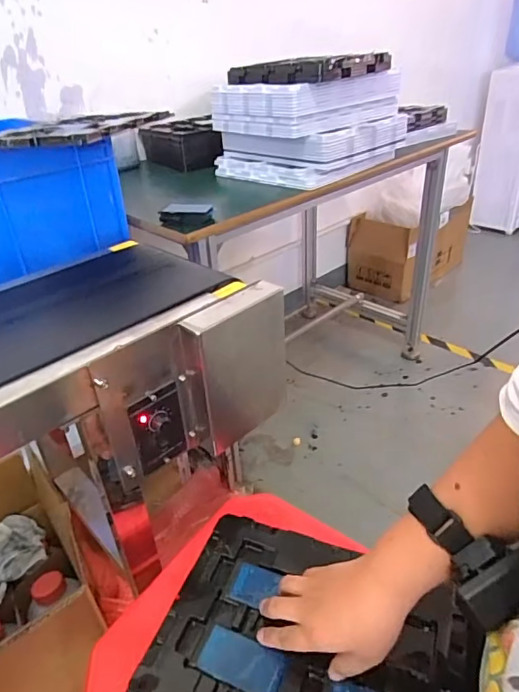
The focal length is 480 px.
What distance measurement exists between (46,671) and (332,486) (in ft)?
2.59

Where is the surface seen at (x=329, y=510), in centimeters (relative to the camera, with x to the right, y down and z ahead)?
(17.4, 41.3, 122.4)

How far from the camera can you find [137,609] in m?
0.53

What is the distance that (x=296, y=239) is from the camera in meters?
1.86

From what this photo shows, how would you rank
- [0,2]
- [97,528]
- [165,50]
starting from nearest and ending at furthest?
1. [97,528]
2. [0,2]
3. [165,50]

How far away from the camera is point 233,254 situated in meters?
1.78

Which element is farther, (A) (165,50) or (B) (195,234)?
(A) (165,50)

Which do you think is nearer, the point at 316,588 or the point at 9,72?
the point at 316,588

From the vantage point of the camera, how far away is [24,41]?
0.98 meters

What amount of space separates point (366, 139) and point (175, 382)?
751mm

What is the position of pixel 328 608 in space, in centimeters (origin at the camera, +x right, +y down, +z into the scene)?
(5.8, 22.2, 41.5)

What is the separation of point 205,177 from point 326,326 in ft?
3.19

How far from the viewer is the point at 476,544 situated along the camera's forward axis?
0.37 m

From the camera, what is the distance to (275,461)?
1371 millimetres

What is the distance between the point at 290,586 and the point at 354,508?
2.658 ft

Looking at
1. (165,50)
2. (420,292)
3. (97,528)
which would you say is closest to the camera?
(97,528)

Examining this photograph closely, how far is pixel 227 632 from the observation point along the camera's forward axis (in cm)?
48.4

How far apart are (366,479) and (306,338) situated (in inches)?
26.49

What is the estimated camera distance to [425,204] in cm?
149.0

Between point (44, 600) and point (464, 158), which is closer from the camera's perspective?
point (44, 600)

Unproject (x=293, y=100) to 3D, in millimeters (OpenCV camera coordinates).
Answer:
(64, -463, 896)

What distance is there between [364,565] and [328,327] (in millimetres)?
1570

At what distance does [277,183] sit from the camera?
1009 millimetres
